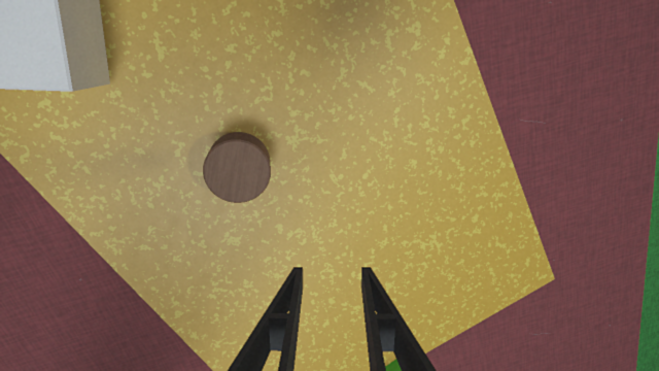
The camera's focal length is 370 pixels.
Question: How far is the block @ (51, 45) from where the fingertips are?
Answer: ~196 millimetres

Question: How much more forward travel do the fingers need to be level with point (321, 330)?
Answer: ~184 millimetres

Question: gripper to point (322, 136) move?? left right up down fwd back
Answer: left: 8 millimetres, up: 6 millimetres, forward: 186 millimetres

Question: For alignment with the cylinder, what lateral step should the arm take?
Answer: left: 68 millimetres

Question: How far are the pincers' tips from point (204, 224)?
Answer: ~208 millimetres

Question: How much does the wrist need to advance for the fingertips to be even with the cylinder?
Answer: ~145 millimetres

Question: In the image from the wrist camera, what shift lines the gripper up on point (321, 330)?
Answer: left: 10 millimetres, down: 185 millimetres

